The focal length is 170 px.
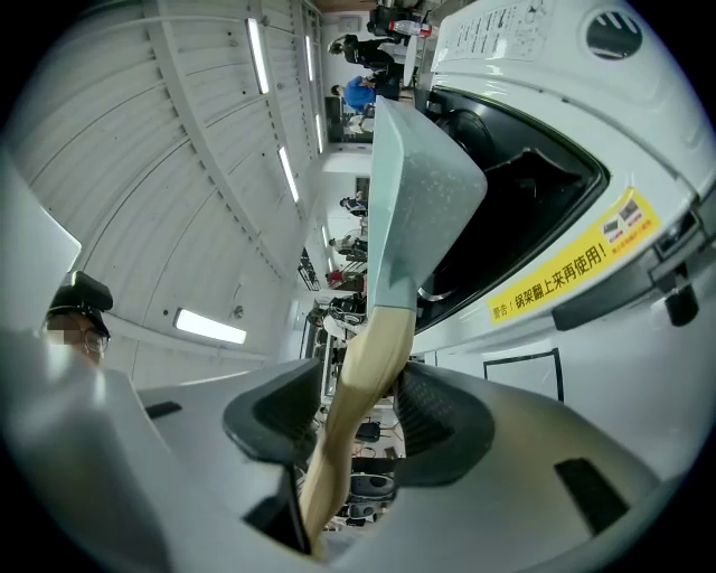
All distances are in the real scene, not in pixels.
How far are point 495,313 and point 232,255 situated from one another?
10.066 feet

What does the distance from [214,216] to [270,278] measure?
195.2 cm

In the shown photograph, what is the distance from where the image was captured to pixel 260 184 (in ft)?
8.78

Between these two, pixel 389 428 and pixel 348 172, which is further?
pixel 348 172

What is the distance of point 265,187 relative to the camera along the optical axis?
9.430 ft

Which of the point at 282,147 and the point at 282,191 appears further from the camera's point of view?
the point at 282,191

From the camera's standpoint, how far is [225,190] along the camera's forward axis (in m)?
1.78

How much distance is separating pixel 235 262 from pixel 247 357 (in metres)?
1.62

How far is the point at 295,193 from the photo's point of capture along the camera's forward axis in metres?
3.30

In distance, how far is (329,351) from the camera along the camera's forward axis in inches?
119.52

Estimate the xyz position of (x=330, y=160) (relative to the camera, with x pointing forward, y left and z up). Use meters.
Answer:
(4.700, 0.853, 3.869)

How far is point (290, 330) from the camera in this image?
174.43 inches

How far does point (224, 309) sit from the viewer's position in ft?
7.20

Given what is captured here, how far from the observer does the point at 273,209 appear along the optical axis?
3.33m

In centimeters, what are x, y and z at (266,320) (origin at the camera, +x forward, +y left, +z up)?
(350.3, 204.5, -88.7)

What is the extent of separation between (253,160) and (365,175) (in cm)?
329.1

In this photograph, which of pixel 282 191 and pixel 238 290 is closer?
pixel 238 290

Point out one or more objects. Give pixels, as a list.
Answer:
- handle (375,340)
- pan (421,189)
